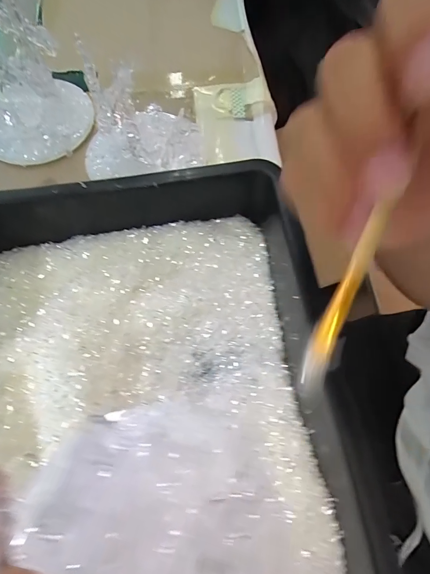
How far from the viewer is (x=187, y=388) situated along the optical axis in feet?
0.868

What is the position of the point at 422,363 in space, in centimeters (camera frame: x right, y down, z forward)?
(22.9, 8.4, 36.3)

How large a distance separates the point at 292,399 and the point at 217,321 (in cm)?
8.4

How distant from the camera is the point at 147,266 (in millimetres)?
284

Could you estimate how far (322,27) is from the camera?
81.8 centimetres

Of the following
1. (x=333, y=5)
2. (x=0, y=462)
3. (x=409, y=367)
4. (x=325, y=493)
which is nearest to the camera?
(x=325, y=493)

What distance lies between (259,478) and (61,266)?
221mm

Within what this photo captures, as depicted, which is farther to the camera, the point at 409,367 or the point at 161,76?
the point at 161,76

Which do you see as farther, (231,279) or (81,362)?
(231,279)

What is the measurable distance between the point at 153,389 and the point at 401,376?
28.0cm

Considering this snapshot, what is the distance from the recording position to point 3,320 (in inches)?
10.21

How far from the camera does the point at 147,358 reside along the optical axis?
0.875 feet

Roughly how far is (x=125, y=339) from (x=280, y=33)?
0.973 meters

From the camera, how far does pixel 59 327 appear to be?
251 millimetres

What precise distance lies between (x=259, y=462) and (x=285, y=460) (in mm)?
18

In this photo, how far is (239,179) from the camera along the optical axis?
25.6 cm

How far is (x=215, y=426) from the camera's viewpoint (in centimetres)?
24.4

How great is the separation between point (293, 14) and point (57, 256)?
2.884 feet

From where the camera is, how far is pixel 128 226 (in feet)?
0.932

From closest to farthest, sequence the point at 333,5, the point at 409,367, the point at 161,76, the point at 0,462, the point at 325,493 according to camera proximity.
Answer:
the point at 325,493, the point at 0,462, the point at 409,367, the point at 161,76, the point at 333,5

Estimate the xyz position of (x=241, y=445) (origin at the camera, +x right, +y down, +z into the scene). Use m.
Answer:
(0.019, 0.113, 0.236)

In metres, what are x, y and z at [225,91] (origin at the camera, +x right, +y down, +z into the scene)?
(0.013, -0.242, 0.409)

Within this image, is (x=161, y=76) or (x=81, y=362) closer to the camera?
(x=81, y=362)
